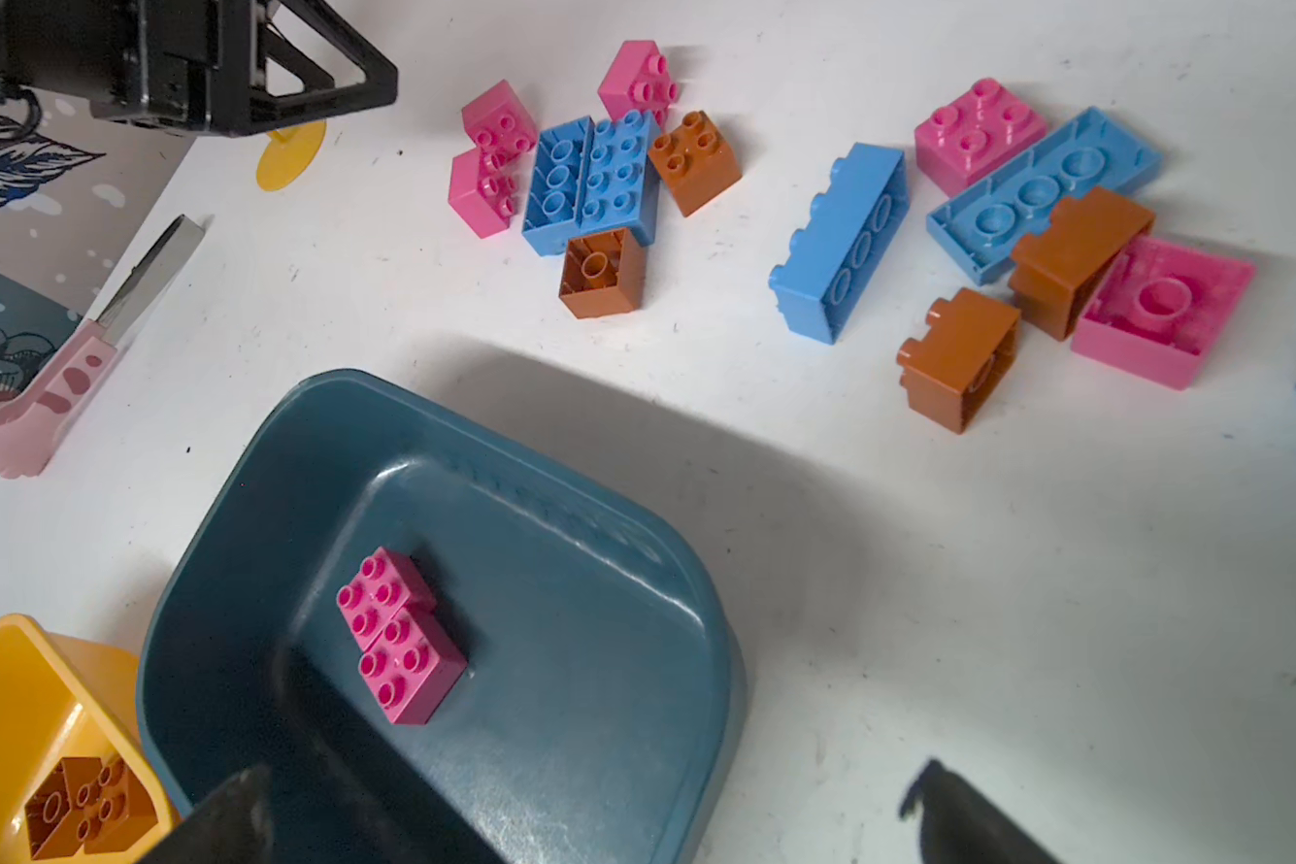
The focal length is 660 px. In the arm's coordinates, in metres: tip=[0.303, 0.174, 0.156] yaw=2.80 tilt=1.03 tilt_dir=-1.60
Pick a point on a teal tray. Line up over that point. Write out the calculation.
Teal tray: pixel (576, 768)
Going straight down, the gripper lands at: (798, 800)
Offset right in the picture ≈ -0.079 m
Offset up in the picture ≈ 0.010 m
Picture right, in the arm's axes = (cos(yaw), sin(yaw)) = (cos(2.80), sin(2.80)) = (-0.942, 0.335)
Picture up, in the arm's axes = (-sin(yaw), cos(yaw)) = (-0.335, -0.942)
Move = offset right * picture right + offset up * picture up = -0.079 * (-0.942, 0.335) + 0.010 * (-0.335, -0.942) = (0.071, -0.036) m
Target = tip + move = (0.303, 0.174) + (0.071, -0.036) = (0.374, 0.138) m
Length of the move = sqrt(0.071^2 + (-0.036)^2) = 0.080 m
Lined up before moving (within 0.02 m)? 0.080 >= 0.02, so no
